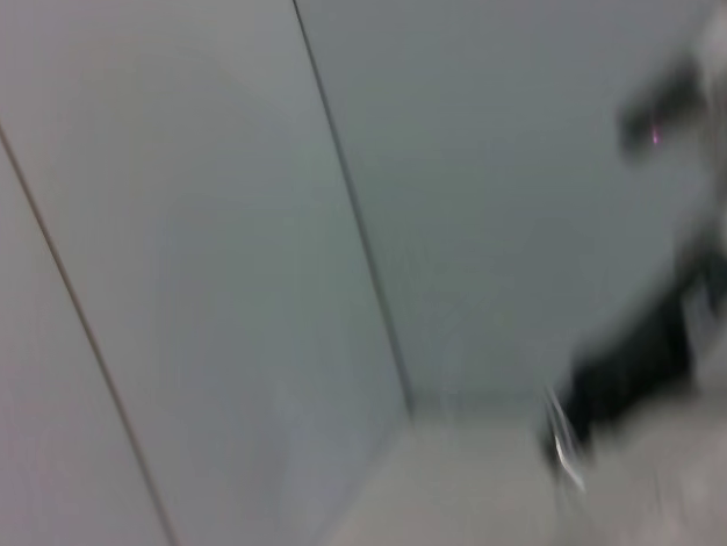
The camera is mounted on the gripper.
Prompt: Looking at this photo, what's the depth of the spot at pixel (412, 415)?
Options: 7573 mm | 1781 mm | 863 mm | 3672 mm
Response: 863 mm

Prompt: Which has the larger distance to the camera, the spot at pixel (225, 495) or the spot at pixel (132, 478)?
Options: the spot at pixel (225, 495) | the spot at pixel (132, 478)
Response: the spot at pixel (225, 495)

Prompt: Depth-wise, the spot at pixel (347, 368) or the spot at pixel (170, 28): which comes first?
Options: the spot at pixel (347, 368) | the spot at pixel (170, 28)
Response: the spot at pixel (170, 28)

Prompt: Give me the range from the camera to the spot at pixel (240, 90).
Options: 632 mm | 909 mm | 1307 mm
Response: 632 mm

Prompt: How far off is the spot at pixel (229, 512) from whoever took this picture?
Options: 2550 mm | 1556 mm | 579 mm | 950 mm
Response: 579 mm

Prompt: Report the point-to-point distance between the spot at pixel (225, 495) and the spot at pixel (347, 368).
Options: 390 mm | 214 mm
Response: 214 mm

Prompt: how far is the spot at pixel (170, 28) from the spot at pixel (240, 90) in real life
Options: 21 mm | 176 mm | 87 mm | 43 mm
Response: 87 mm

